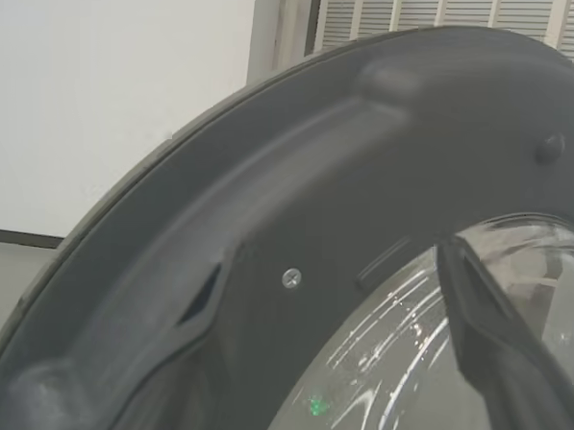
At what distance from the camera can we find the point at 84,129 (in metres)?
1.176

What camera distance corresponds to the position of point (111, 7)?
1.090 m

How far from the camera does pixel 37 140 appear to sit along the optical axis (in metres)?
1.178

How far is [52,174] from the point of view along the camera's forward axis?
3.951 feet
